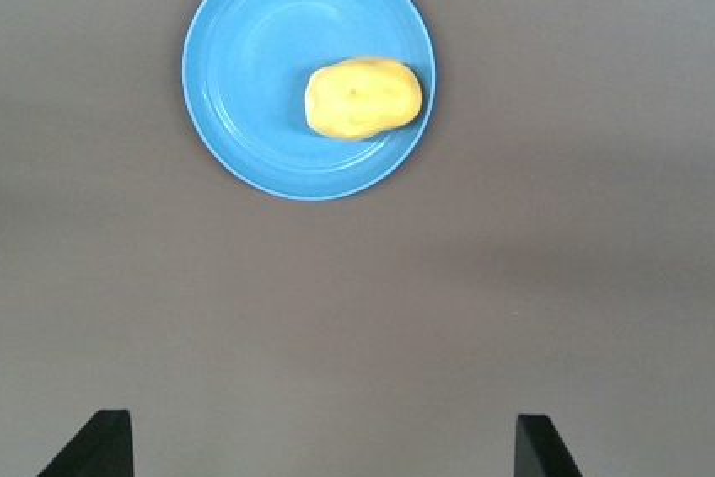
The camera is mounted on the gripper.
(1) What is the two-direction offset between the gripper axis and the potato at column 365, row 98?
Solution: right: 0.8 centimetres, up: 9.1 centimetres
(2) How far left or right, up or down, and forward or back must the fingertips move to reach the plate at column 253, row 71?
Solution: left: 8.3 centimetres, up: 11.4 centimetres, forward: 38.6 centimetres
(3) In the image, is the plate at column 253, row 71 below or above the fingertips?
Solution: above
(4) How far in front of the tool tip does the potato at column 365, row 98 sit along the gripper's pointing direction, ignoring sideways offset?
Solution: 34.4 centimetres
